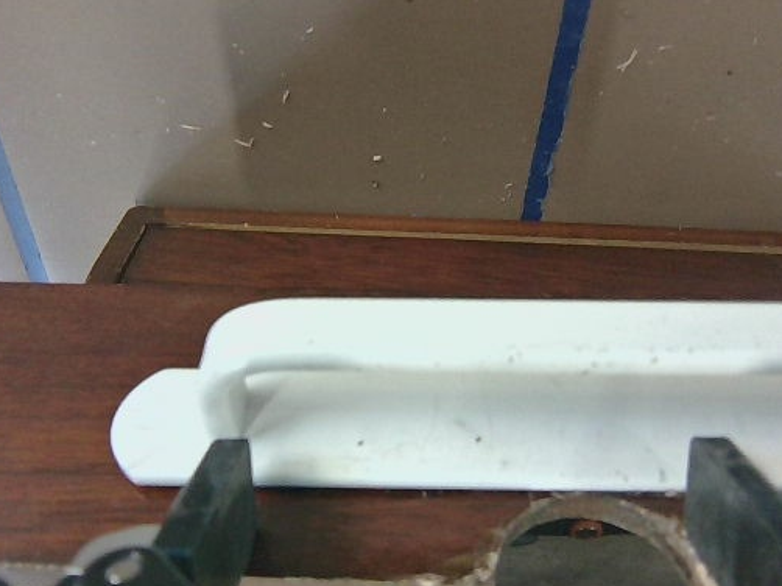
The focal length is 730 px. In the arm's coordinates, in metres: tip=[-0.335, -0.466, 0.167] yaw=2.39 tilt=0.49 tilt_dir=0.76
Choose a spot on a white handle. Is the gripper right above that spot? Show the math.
White handle: at (530, 340)
Going straight down, the gripper lands at: (467, 395)
Offset right in the image ~ 0.012 m
Offset up in the image ~ 0.025 m
Image right, in the arm's axes = (cos(yaw), sin(yaw)) = (cos(2.39), sin(2.39)) = (-0.731, 0.683)
Image up, in the arm's axes = (-sin(yaw), cos(yaw)) = (-0.683, -0.731)
Move = offset right * image right + offset up * image up = 0.012 * (-0.731, 0.683) + 0.025 * (-0.683, -0.731) = (-0.026, -0.010) m
New position = tip + move = (-0.335, -0.466) + (-0.026, -0.010) = (-0.361, -0.476) m
Length of the move = sqrt((-0.026)**2 + (-0.010)**2) = 0.028 m
Lined up (within 0.02 m)? 0.028 >= 0.02, so no
